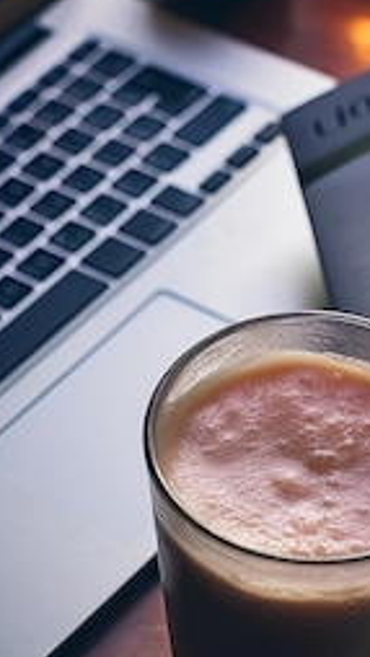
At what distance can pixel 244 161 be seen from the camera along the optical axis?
1013mm

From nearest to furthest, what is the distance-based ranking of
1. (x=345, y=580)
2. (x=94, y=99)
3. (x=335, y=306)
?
(x=345, y=580) < (x=335, y=306) < (x=94, y=99)

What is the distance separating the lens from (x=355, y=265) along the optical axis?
89cm

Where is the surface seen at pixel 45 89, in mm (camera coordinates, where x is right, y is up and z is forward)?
(-74, 126, 1060)

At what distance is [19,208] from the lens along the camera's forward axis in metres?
0.99

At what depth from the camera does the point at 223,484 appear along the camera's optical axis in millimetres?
689

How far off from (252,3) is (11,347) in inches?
11.9

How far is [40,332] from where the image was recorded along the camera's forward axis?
0.93 meters

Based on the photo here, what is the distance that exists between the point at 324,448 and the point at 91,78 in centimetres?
42

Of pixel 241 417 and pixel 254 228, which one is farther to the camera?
pixel 254 228

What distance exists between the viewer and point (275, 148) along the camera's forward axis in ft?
3.35

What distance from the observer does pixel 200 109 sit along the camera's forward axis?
104 centimetres

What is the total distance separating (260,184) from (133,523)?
0.75ft

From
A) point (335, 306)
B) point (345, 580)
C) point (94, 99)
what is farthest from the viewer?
point (94, 99)

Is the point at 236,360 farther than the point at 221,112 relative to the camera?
No

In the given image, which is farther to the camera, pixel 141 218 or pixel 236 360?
pixel 141 218

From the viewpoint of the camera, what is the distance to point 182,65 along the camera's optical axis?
1.07m

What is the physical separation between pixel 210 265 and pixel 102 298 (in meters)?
0.06

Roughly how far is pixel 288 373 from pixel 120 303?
229 mm

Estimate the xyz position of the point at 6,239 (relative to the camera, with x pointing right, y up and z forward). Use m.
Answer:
(-0.09, 0.04, 0.98)

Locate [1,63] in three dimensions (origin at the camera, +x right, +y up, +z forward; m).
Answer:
(-0.10, 0.14, 1.08)

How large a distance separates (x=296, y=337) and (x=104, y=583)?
152 mm

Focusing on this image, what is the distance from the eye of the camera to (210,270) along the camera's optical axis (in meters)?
0.96
